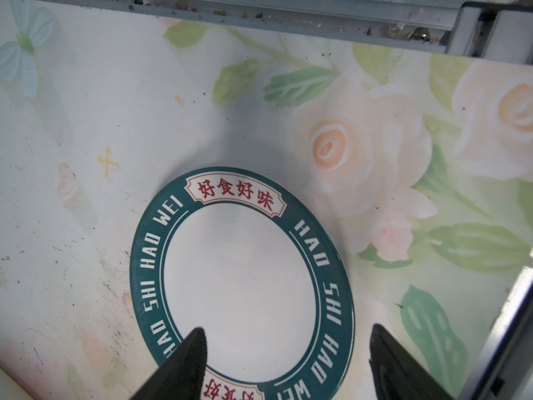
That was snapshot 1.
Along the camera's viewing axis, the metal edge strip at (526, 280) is 4.2 in out.
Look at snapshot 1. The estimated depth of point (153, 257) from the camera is 7.6 in.
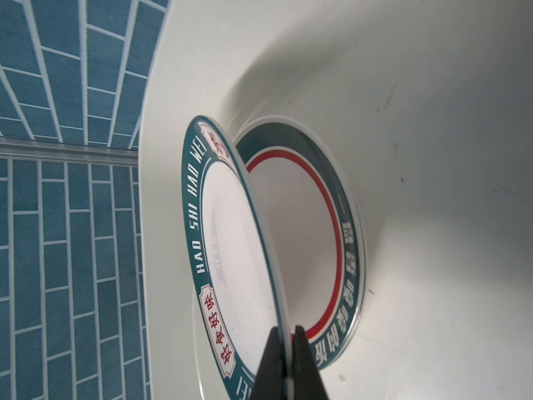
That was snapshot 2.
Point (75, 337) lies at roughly 20.1 in from the camera.
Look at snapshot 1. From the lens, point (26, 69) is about 10.2 in away.
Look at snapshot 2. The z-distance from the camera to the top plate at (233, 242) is 6.8 in.
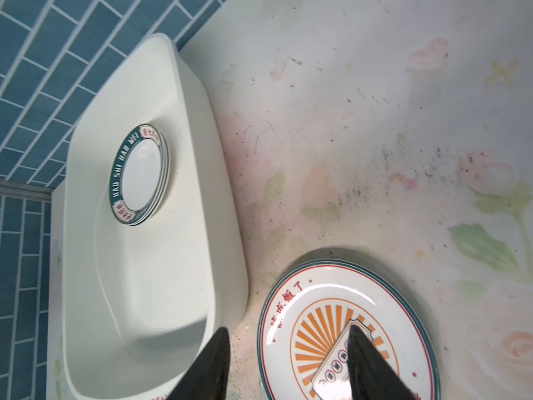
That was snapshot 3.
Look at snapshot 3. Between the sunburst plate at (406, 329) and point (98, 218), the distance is 21.4 in.
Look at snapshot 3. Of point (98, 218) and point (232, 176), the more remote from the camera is point (98, 218).
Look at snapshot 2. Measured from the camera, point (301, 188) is 6.0 in away.
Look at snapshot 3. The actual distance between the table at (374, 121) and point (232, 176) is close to 8.2 in.
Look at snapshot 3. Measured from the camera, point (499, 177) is 7.2 in away.
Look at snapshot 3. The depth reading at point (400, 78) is 9.7 in.
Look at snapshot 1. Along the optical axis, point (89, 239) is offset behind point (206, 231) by 2.6 in.
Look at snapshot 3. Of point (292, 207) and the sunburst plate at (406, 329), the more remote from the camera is point (292, 207).
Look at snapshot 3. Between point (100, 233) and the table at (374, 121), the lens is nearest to the table at (374, 121).
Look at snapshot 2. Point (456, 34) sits 3.7 in from the camera.
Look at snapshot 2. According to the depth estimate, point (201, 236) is 8.1 in from the camera.
